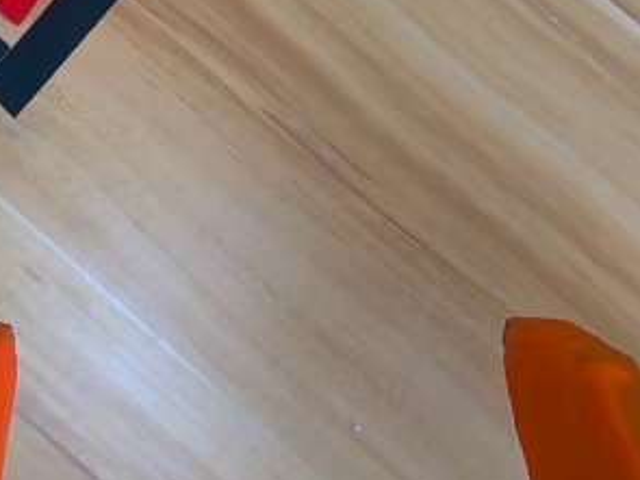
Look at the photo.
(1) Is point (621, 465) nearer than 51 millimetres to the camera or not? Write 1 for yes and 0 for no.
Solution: 0
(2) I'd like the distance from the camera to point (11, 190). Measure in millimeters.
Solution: 338 millimetres
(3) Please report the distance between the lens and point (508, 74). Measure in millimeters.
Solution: 353 millimetres
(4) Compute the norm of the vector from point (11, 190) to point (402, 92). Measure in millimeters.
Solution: 162 millimetres
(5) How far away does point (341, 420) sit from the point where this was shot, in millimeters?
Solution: 345 millimetres
